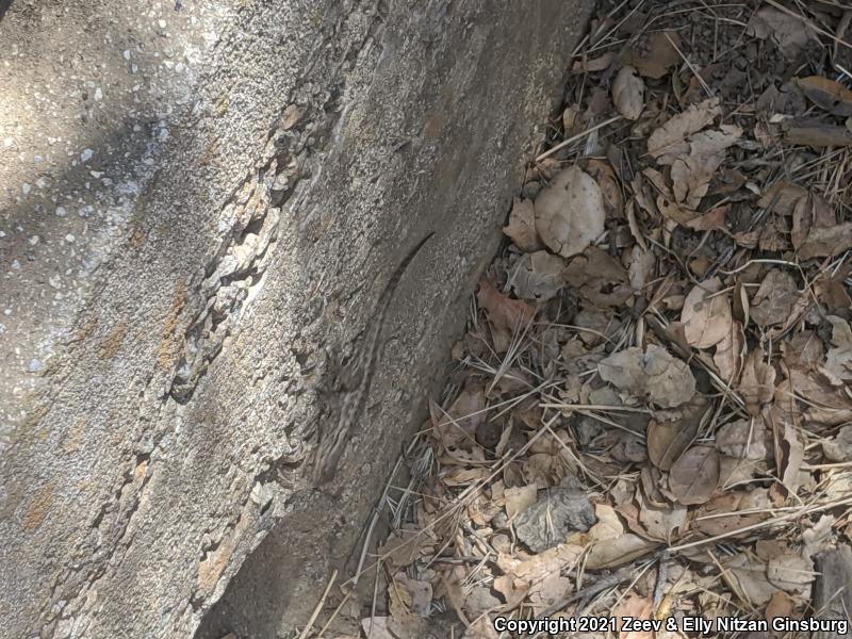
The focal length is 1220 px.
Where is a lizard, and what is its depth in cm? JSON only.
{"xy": [357, 379], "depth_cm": 61.1}
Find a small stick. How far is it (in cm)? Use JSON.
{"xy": [576, 137], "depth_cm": 71.6}
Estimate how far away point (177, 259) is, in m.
0.480
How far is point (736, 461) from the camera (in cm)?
64.3
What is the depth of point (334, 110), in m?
0.529
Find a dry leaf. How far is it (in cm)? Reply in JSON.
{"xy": [570, 212], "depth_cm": 70.1}
